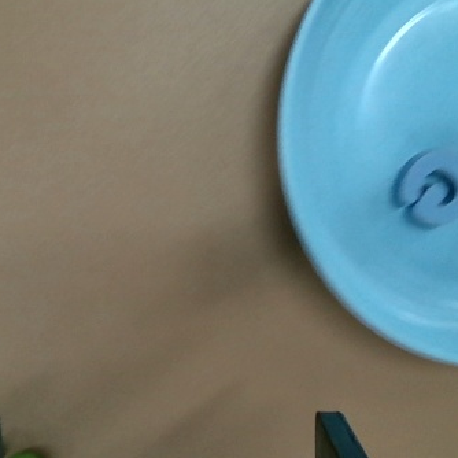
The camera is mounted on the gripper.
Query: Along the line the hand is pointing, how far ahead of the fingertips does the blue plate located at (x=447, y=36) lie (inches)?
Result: 2.9 inches
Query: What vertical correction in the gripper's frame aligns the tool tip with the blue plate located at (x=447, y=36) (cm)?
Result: up 13.4 centimeters
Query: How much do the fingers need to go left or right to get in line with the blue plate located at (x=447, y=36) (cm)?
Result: right 11.9 centimeters
